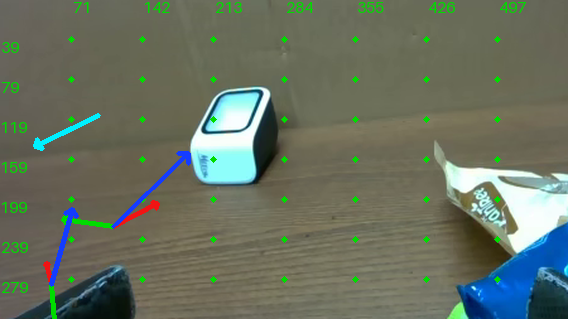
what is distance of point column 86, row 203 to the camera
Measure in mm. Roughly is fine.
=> Around 588 mm
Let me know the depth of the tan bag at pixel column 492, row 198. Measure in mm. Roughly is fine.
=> Around 320 mm
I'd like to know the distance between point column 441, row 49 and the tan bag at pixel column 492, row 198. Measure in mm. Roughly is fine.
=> Around 305 mm
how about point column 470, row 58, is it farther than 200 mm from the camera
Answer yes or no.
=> Yes
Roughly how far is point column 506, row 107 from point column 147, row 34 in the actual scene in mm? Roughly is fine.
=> Around 556 mm
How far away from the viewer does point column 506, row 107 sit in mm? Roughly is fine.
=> Around 556 mm
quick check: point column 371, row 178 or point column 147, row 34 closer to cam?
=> Point column 371, row 178
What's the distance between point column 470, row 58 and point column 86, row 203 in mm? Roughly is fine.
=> Around 568 mm
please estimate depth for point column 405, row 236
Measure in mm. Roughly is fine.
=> Around 377 mm
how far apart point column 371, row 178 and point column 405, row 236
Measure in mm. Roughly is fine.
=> Around 114 mm
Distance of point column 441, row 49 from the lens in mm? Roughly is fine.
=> Around 554 mm
